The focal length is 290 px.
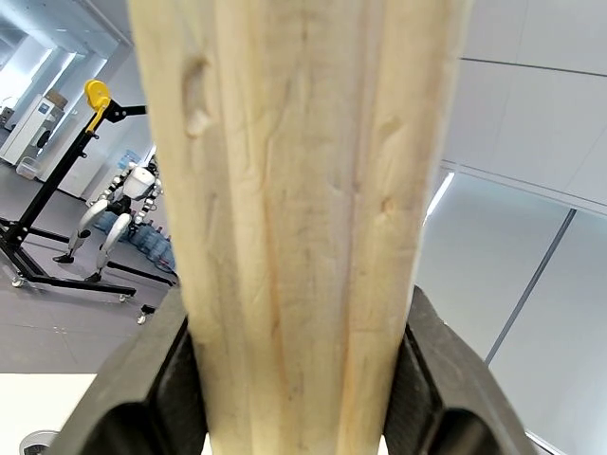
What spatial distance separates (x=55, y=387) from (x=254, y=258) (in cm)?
52.5

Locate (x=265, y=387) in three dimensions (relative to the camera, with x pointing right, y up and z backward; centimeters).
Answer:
(-0.9, -3.1, -6.5)

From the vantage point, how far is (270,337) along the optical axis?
0.060m

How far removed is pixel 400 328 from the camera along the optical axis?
2.40 inches

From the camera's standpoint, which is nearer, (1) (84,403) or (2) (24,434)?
(1) (84,403)

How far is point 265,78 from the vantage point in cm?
4.3

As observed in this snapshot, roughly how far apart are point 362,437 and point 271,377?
0.096 ft

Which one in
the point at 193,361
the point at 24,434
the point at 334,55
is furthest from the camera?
the point at 24,434

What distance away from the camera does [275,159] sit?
0.159 feet

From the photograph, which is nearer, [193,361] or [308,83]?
[308,83]

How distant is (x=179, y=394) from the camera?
2.32 inches

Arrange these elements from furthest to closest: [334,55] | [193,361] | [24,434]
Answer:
[24,434] → [193,361] → [334,55]

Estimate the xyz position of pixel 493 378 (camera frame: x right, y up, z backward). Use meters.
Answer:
(0.035, -0.024, -0.053)

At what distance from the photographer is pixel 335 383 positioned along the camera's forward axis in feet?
0.213

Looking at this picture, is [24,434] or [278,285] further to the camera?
[24,434]

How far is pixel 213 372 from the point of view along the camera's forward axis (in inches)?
2.56

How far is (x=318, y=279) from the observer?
56mm

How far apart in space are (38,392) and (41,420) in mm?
50

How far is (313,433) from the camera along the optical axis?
7.1 cm

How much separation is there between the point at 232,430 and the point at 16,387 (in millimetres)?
479

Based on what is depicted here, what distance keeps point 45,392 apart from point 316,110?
0.537m

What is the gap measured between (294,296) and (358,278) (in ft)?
0.043

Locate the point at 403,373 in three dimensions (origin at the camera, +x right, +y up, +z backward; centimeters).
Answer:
(2.1, -2.6, -6.1)
